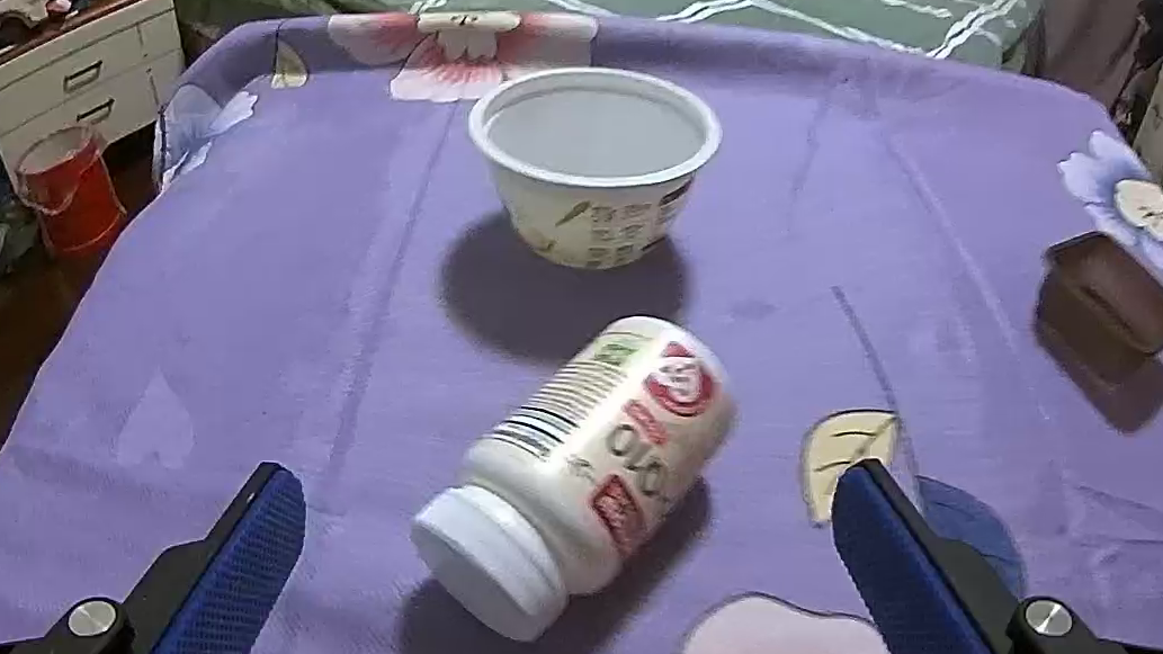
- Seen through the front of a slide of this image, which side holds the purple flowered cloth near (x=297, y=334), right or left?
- left
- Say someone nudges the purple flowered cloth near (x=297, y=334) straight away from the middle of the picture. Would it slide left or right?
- left
